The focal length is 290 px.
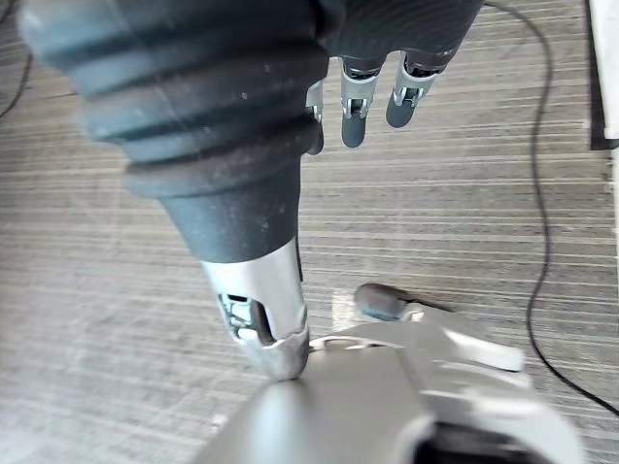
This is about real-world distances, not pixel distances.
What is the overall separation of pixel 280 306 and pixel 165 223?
719 millimetres

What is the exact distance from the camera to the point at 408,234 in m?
0.574

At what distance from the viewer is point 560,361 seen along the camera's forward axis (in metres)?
0.498

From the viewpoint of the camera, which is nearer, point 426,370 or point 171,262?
point 426,370

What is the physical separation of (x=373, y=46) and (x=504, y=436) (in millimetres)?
110

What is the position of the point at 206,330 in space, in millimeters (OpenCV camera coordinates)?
(-224, 215, 623)

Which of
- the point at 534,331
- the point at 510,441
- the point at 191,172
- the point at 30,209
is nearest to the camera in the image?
the point at 191,172

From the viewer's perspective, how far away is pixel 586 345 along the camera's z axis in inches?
19.50

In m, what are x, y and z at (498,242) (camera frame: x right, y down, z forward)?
(0.344, 0.019, 0.544)

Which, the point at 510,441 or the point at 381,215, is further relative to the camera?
the point at 381,215

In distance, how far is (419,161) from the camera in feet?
1.950

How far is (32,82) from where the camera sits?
2.935ft

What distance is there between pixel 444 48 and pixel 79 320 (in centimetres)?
86.5

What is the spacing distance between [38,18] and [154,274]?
28.57 inches

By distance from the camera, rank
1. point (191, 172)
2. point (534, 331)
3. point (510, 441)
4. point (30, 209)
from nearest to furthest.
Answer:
point (191, 172) < point (510, 441) < point (534, 331) < point (30, 209)

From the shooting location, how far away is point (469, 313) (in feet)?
1.739

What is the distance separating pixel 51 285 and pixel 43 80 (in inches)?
26.11

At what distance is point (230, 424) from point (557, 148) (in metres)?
0.701

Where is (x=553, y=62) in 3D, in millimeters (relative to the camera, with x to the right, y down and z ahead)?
(469, -326, 580)

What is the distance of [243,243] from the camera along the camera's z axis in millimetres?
57

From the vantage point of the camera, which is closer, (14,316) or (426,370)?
(426,370)

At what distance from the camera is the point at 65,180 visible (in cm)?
77.2

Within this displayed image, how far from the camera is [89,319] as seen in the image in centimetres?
66.6
